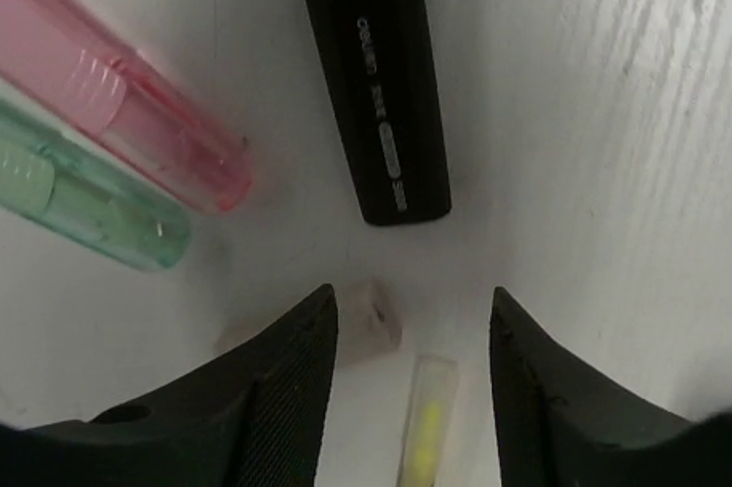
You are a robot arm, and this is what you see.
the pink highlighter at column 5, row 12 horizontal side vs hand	Left
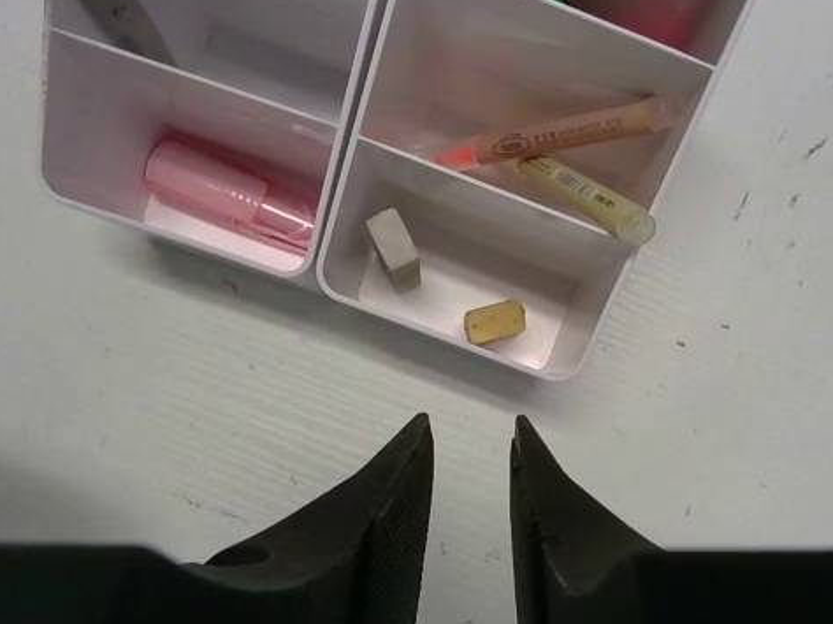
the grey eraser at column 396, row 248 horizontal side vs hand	Left
